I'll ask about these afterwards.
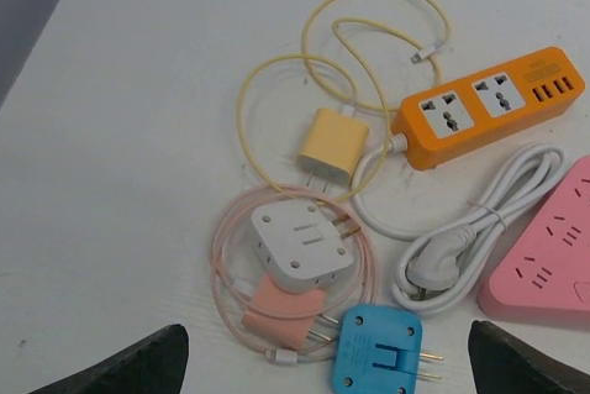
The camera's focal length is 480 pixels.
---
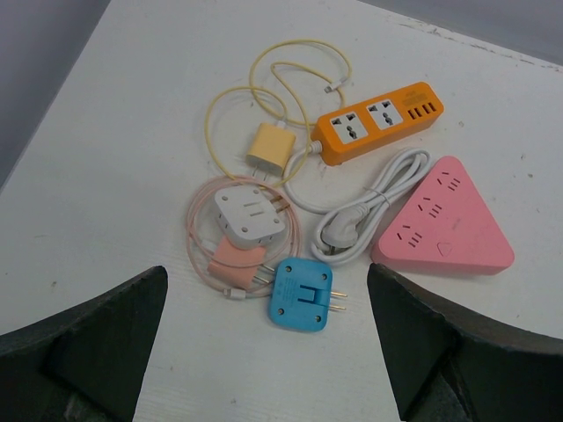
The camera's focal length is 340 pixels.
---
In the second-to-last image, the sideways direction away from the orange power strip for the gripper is left.
